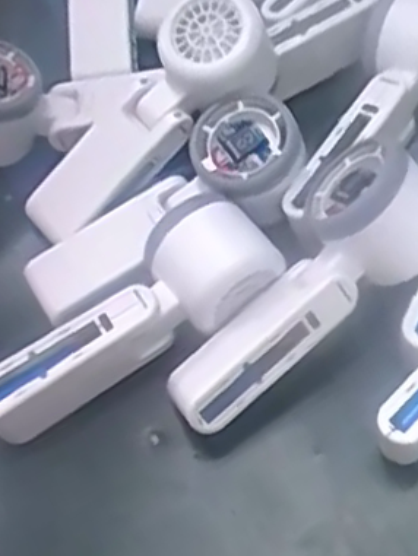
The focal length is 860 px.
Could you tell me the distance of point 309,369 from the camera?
1.372ft

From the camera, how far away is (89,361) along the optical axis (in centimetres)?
42.0

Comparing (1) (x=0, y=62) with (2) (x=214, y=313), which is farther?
(1) (x=0, y=62)

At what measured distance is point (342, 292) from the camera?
41.1 cm

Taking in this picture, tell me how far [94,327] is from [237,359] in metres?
0.073

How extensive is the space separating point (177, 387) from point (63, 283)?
0.298 ft

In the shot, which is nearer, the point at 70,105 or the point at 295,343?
the point at 295,343

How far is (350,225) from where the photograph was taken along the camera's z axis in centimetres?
40.8

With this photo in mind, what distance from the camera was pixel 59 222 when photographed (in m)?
0.481

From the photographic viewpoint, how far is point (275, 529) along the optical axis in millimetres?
398

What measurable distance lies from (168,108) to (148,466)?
0.613 feet

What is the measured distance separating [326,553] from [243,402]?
3.21 inches

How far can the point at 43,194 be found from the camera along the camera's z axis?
0.485 meters

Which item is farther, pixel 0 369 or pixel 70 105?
pixel 70 105

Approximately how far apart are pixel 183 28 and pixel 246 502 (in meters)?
0.240

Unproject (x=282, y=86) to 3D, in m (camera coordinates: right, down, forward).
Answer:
(0.044, -0.111, 0.510)

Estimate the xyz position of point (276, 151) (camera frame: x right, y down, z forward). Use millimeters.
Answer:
(35, -65, 447)

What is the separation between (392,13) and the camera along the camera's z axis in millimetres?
483

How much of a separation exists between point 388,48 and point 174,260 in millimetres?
174

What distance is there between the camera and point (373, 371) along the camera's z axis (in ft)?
1.399

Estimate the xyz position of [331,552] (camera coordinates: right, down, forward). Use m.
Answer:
(0.057, 0.129, 0.391)
